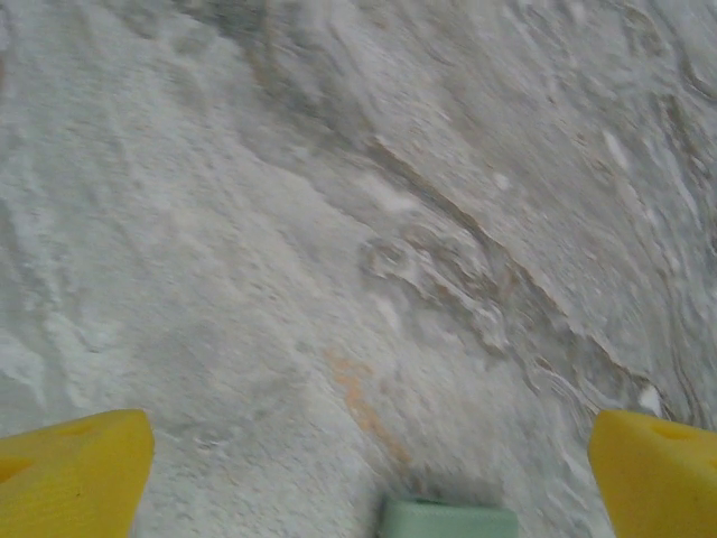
### Checking: how far is the surface at <420, 442> from my camera right now?
1) 11.0 centimeters
2) 15.8 centimeters
3) 7.7 centimeters
4) 22.7 centimeters
4) 22.7 centimeters

### Give an estimate of the distance between the surface at <20, 114> and the surface at <305, 239>.
1) 8.1 centimeters
2) 5.0 centimeters
3) 13.2 centimeters
4) 3.1 centimeters
3) 13.2 centimeters

### The surface at <20, 114> is how far from the camera?
1) 18.5 centimeters
2) 3.9 centimeters
3) 40.0 centimeters
4) 8.5 centimeters
1) 18.5 centimeters

